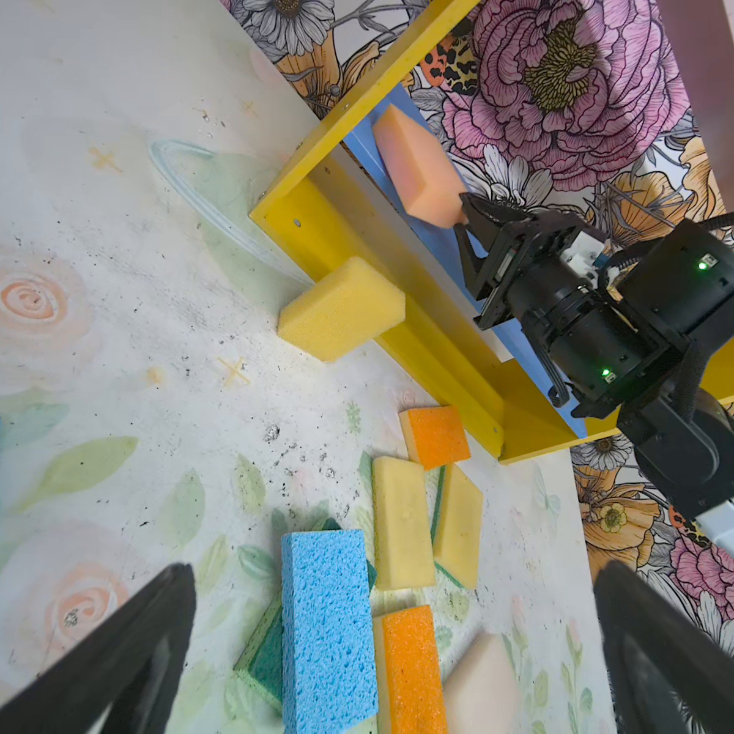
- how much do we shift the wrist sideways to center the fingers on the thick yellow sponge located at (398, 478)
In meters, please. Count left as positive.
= -0.004
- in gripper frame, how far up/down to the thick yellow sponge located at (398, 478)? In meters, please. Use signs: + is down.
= 0.220
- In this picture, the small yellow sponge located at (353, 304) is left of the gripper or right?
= left
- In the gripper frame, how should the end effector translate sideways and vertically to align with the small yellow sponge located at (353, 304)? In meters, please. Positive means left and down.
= (0.035, 0.039)
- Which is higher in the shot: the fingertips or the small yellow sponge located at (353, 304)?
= the small yellow sponge located at (353, 304)
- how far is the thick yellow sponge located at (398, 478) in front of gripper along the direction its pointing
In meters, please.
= 0.276
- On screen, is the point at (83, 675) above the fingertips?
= no
